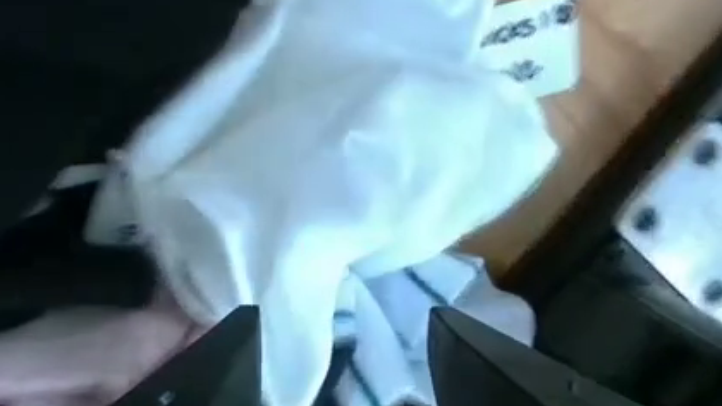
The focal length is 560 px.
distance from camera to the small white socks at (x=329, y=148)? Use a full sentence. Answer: The camera sees the small white socks at (x=329, y=148) at a depth of 15 cm.
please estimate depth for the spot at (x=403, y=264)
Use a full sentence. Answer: The distance from the camera to the spot at (x=403, y=264) comes out to 17 cm.
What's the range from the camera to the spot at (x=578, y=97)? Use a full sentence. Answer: Seen from the camera, the spot at (x=578, y=97) lies at a depth of 22 cm.
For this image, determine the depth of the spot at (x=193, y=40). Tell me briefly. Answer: The spot at (x=193, y=40) is at a depth of 14 cm.
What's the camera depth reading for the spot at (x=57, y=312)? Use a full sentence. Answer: Measured from the camera, the spot at (x=57, y=312) is 13 cm away.
